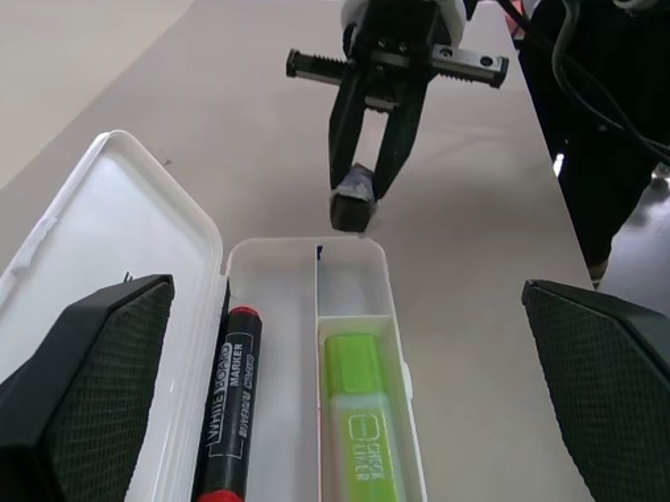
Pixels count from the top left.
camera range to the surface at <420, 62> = 26 cm
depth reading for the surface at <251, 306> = 28 cm
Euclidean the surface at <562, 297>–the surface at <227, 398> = 17 cm
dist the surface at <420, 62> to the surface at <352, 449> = 18 cm
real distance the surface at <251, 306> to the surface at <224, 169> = 14 cm
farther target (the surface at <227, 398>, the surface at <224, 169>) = the surface at <224, 169>
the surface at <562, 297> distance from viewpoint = 9 cm
